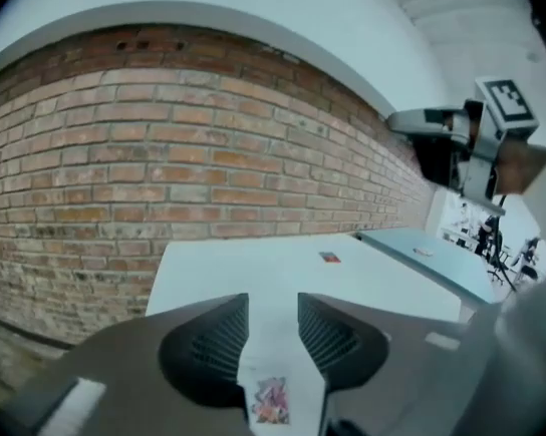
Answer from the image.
Please compute the straight-line distance between the spot at pixel (312,190) and the spot at pixel (343,227). [m] Reply in plain English. -> It comes to 0.307 meters.
Compute the depth of the spot at pixel (403,282) in camera coordinates. [m] Reply in plain English. -> Looks like 0.357 meters.
Estimate how far from the lens the spot at pixel (263,281) is. [m] Reply in plain English. -> About 0.329 meters from the camera.
Who's closer to the camera, the spot at pixel (312,190) or the spot at pixel (207,120)? Reply in plain English. -> The spot at pixel (207,120), by the look of it.
How far does the camera sit from the spot at pixel (282,234), in m? Reply in plain English. -> It's about 0.592 meters away.
What's the distance to the spot at pixel (226,142) from the camera position, in m? Reply in plain English. -> Close to 0.409 meters.
How far does the camera sit from the spot at pixel (343,227), in m? Reply in plain English. -> About 0.750 meters from the camera.
How distant is the spot at pixel (282,234) from the spot at pixel (403,282), in m? Reply in plain English. -> Roughly 0.457 meters in a straight line.
